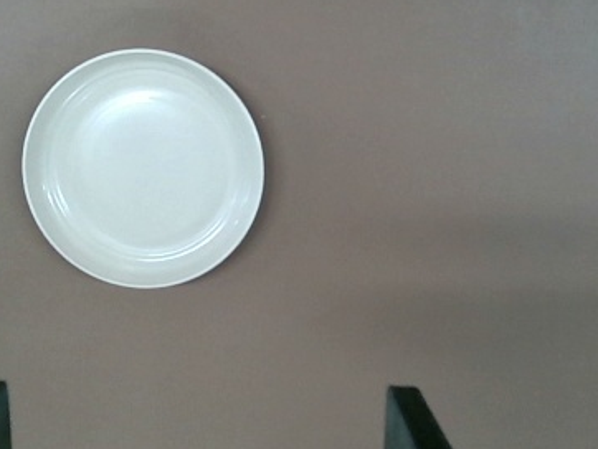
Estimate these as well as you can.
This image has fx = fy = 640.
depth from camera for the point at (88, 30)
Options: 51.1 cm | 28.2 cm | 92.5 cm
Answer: 51.1 cm
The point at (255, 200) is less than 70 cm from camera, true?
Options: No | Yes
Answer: Yes
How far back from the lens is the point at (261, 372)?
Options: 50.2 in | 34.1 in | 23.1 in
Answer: 23.1 in
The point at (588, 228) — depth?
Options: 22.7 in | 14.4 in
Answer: 22.7 in
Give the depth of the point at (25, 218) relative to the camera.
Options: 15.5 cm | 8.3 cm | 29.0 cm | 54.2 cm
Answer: 54.2 cm
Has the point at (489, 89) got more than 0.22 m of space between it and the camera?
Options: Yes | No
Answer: Yes
